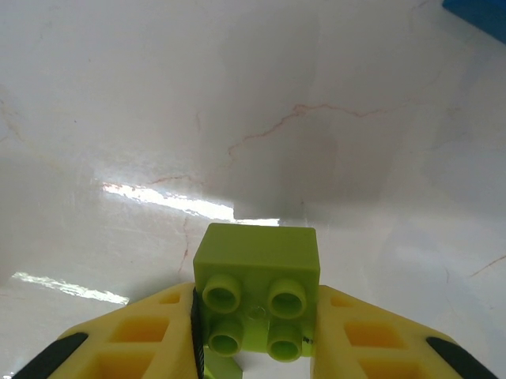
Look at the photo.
Operator: If a photographer sorted just the small lime green lego brick seen at (218, 367) and the small blue brick seen at (485, 15) into near and far layers, would the small blue brick seen at (485, 15) go in the background or the foreground?
Robot: The foreground.
Operator: To push the small blue brick seen at (485, 15) off the farther of the photo's left and right edges, which side of it do I poke, left or right?
Robot: Right.
Operator: If a sonar at the camera pinged, whose echo would come back last, the small lime green lego brick seen at (218, 367) or the small blue brick seen at (485, 15)?
Robot: The small lime green lego brick.
Operator: Asked which side of the small blue brick seen at (485, 15) the small lime green lego brick seen at (218, 367) is on, which answer would be the truth, left or right?
Robot: Left.
